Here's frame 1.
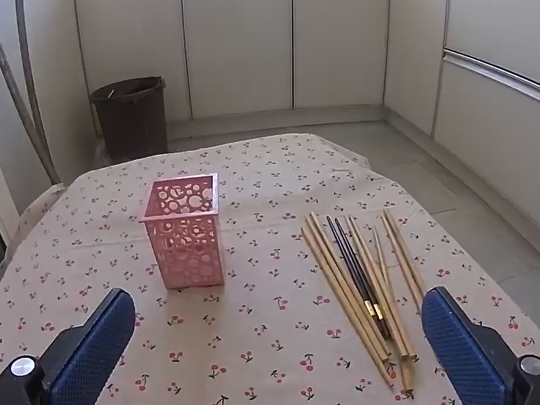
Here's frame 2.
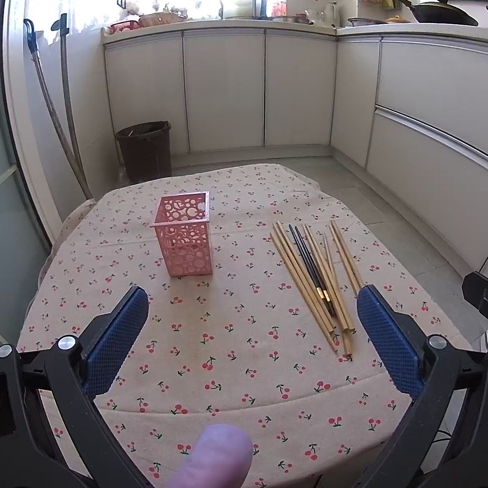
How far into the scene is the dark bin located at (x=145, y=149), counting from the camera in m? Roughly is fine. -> About 0.99 m.
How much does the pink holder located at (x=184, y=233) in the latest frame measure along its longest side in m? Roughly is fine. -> I'd put the pink holder located at (x=184, y=233) in the latest frame at 0.12 m.
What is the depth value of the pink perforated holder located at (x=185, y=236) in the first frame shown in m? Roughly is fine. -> The pink perforated holder located at (x=185, y=236) in the first frame shown sits about 0.33 m away.
